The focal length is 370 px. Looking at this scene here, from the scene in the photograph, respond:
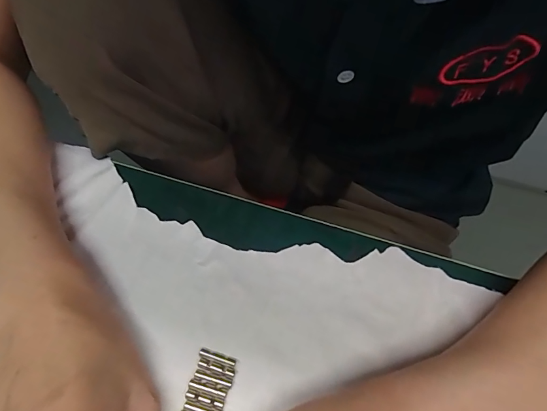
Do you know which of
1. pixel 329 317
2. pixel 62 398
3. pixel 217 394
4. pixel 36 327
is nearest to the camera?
pixel 62 398

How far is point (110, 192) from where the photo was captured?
0.241 meters

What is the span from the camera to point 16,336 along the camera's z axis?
168 mm

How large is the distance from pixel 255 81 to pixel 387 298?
173 millimetres

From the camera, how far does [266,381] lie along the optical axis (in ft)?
0.636

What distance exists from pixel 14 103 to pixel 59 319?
0.434 feet

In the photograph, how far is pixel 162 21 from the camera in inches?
8.21

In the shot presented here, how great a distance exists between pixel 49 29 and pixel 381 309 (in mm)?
243

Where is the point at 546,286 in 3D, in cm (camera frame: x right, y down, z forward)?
(13.4, 4.0, 18.4)

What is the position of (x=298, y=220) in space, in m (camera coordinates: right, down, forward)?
(0.016, 0.010, 0.238)

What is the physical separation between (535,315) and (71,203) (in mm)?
263

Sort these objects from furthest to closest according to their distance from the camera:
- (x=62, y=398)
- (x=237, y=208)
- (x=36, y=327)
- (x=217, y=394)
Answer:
1. (x=237, y=208)
2. (x=217, y=394)
3. (x=36, y=327)
4. (x=62, y=398)

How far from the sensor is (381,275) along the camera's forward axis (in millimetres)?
221

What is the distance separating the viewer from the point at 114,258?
0.731 feet

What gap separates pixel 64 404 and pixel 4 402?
0.090 ft

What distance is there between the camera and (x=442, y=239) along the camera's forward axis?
440 millimetres

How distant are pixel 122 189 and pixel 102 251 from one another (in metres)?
0.042

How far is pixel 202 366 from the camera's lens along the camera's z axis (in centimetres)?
19.6

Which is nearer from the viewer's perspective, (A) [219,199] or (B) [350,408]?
(B) [350,408]

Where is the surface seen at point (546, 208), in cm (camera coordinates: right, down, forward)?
(41.3, 0.5, 56.7)

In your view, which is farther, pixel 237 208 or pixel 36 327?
pixel 237 208

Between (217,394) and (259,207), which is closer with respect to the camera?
(217,394)

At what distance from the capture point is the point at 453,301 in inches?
8.37
